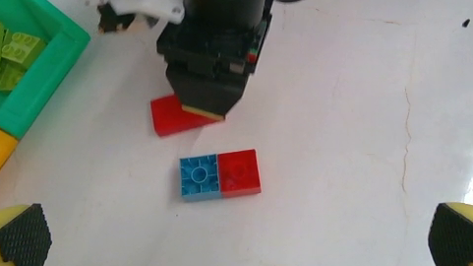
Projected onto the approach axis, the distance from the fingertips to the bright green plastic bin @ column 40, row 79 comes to 9.7 inches.
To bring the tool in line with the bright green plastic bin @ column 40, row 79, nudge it left.
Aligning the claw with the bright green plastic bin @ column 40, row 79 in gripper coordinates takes 6.9 inches to the left and 3.1 inches down.
